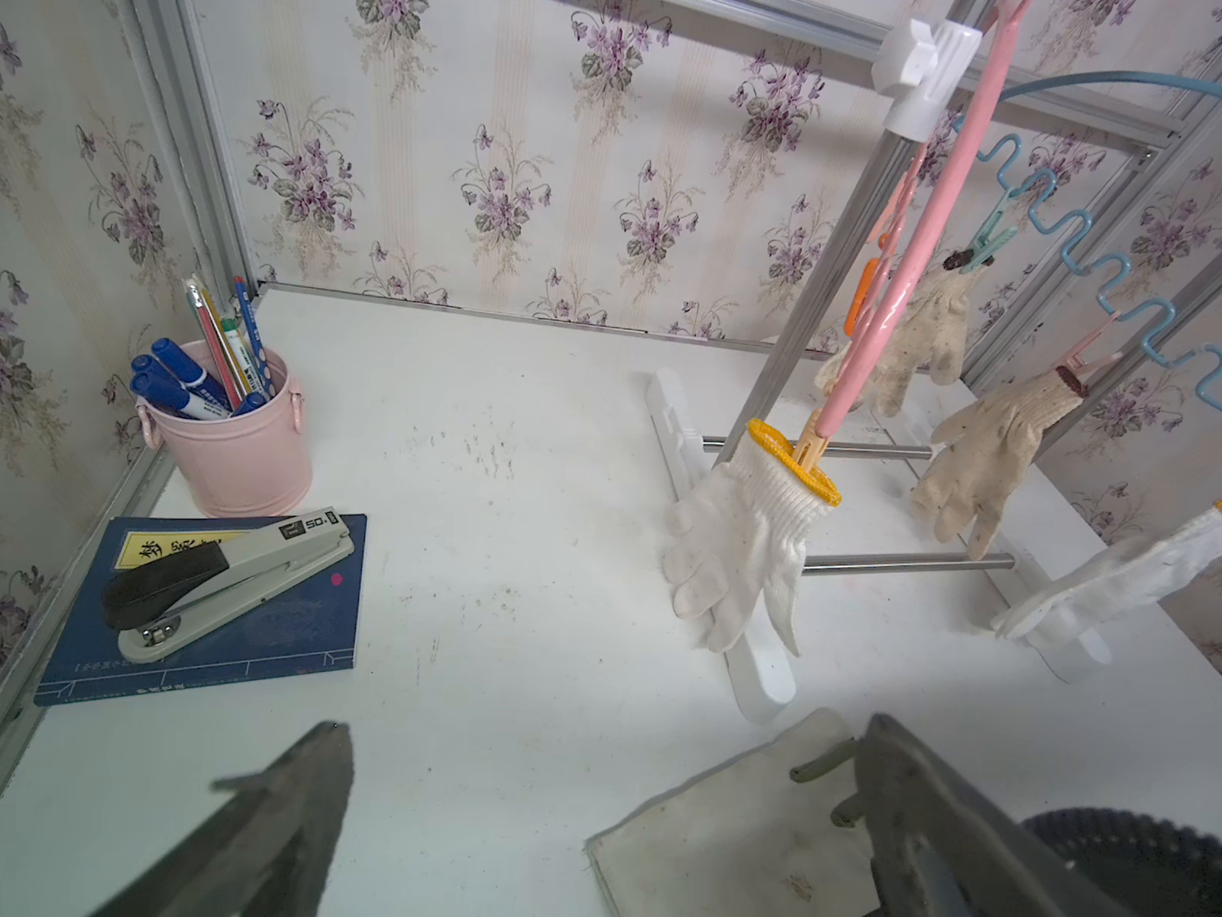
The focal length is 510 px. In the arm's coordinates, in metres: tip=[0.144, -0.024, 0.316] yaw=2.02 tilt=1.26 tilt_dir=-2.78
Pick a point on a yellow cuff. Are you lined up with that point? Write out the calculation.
Yellow cuff: pixel (764, 434)
Going straight down, the gripper lands at: (486, 916)
Error right in the picture ≈ 0.136 m
Error up in the picture ≈ 0.218 m
Picture right, in the arm's axes = (cos(yaw), sin(yaw)) = (cos(2.02), sin(2.02)) = (-0.434, 0.901)
Picture up, in the arm's axes = (-sin(yaw), cos(yaw)) = (-0.901, -0.434)
Move = error right · picture right + error up · picture up = 0.136 · (-0.434, 0.901) + 0.218 · (-0.901, -0.434) = (-0.255, 0.028) m
New position = tip + move = (0.144, -0.024) + (-0.255, 0.028) = (-0.111, 0.004) m
Length of the move = √((-0.255)² + 0.028²) = 0.257 m
Lined up (within 0.02 m)? 0.257 ≥ 0.02, so no
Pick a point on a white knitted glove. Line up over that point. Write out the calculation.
White knitted glove: pixel (739, 523)
Going straight down, the gripper lands at: (486, 916)
Error right in the picture ≈ 0.150 m
Error up in the picture ≈ 0.207 m
Picture right, in the arm's axes = (cos(yaw), sin(yaw)) = (cos(2.02), sin(2.02)) = (-0.434, 0.901)
Picture up, in the arm's axes = (-sin(yaw), cos(yaw)) = (-0.901, -0.434)
Move = error right · picture right + error up · picture up = 0.150 · (-0.434, 0.901) + 0.207 · (-0.901, -0.434) = (-0.252, 0.045) m
New position = tip + move = (0.144, -0.024) + (-0.252, 0.045) = (-0.108, 0.021) m
Length of the move = √((-0.252)² + 0.045²) = 0.256 m
Lined up before the move (within 0.02 m)? 0.256 ≥ 0.02, so no
